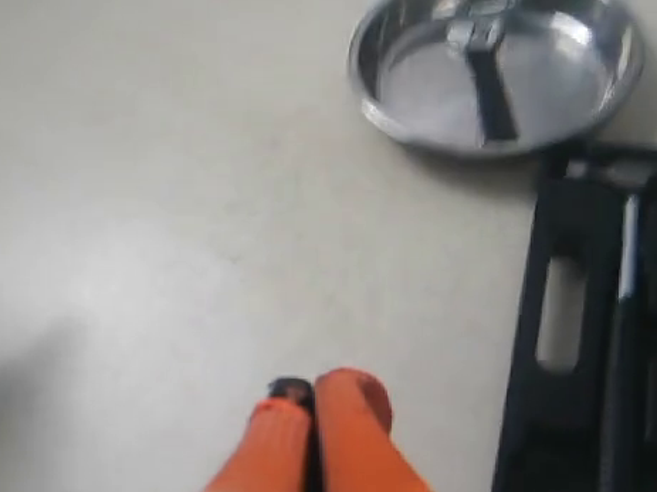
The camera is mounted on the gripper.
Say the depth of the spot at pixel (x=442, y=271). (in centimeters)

It's 50.5 centimeters away.

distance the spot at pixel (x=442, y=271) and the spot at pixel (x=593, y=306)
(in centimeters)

Just about 10.6 centimeters.

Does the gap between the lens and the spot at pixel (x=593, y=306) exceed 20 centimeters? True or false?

true

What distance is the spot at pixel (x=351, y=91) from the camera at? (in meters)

It's 0.637 meters away.

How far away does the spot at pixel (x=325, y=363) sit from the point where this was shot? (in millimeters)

It's 471 millimeters away.

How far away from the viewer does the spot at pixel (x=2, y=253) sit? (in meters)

Estimated at 0.579 meters.

